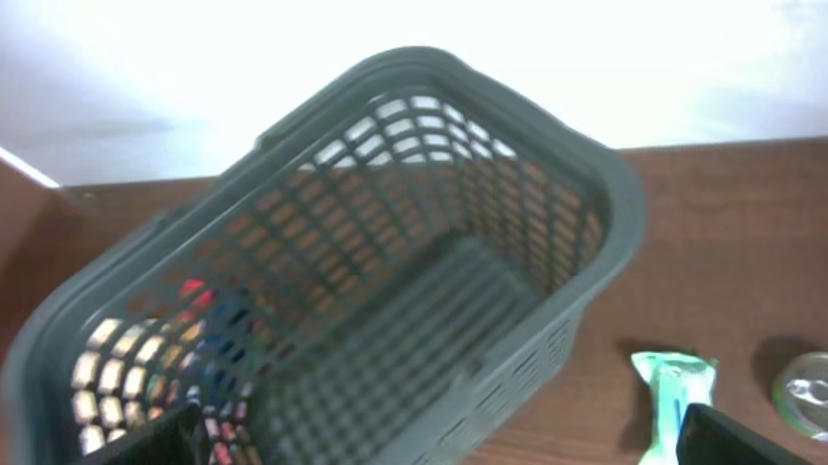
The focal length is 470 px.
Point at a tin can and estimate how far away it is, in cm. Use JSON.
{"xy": [827, 398], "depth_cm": 41.7}
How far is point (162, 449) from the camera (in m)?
0.079
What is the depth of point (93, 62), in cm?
64.4
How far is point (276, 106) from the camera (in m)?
0.672
